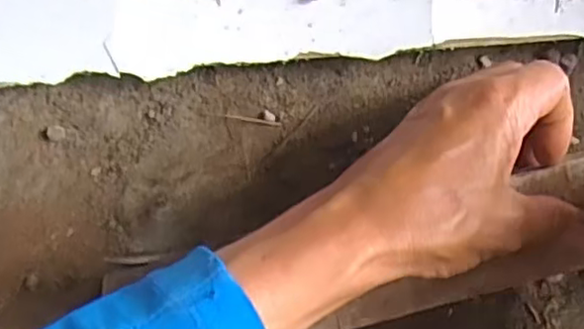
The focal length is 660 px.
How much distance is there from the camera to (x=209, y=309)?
0.762ft

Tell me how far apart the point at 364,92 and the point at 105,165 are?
144 millimetres

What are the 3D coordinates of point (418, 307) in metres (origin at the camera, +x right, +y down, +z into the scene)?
(0.062, 0.071, 0.327)

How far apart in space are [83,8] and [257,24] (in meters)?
0.087

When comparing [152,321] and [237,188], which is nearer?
[152,321]

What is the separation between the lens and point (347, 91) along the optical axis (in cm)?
35.8

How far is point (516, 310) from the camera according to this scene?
36.5 centimetres

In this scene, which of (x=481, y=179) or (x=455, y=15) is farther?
(x=455, y=15)

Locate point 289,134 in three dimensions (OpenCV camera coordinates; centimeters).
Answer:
(-0.1, -1.6, 35.7)

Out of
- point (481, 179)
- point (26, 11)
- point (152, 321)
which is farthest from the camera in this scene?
point (26, 11)

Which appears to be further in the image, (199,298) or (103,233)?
(103,233)

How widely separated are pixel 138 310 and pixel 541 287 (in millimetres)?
235

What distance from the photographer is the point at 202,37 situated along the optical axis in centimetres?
33.7

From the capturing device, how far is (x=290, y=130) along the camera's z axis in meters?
0.357

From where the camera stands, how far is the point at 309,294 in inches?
9.73

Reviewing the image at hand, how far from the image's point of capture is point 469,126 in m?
0.280

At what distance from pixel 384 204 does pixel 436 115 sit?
0.052 metres

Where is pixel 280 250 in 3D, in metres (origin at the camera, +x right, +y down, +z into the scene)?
(-0.004, 0.033, 0.253)

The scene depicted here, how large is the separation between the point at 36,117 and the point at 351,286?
0.197m

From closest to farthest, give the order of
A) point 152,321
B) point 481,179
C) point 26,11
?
point 152,321 → point 481,179 → point 26,11

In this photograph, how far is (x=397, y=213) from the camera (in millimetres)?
261

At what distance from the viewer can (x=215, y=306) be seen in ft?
0.765

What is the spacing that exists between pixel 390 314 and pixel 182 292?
0.130 metres
